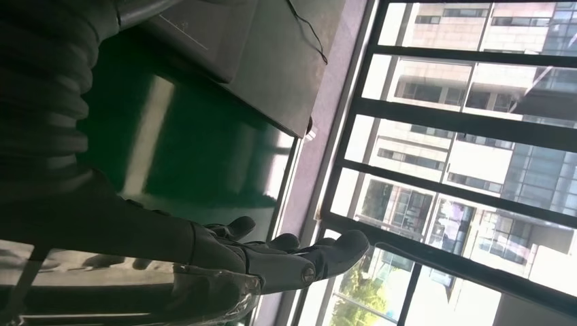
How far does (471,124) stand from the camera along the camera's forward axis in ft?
7.158

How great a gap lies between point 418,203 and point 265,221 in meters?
1.916

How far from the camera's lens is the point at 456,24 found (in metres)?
2.398

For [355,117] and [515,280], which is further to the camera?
[355,117]

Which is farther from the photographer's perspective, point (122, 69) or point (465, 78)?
point (465, 78)

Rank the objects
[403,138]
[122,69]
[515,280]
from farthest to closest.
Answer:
[403,138] → [515,280] → [122,69]

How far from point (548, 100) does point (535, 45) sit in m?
0.442

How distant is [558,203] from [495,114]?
0.719m

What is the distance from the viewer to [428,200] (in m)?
2.250

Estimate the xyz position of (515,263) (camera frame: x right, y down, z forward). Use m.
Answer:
(1.516, 0.647, 1.928)

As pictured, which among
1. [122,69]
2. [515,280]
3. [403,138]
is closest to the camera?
[122,69]

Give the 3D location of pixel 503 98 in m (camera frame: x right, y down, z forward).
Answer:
(1.610, -0.507, 2.157)

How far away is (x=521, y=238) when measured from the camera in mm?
1943

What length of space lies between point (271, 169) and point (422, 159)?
2.005 metres

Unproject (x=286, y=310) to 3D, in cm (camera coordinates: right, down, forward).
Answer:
(-1.1, 109.8, 223.0)

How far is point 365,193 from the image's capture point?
97.53 inches

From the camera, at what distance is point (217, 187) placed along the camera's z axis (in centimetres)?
51.0

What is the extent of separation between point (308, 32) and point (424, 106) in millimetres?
2057

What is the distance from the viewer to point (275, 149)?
64.8 centimetres

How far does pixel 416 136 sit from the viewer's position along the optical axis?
2.378m

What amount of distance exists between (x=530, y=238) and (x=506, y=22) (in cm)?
163.4

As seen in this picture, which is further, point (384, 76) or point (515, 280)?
point (384, 76)

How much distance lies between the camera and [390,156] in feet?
8.010
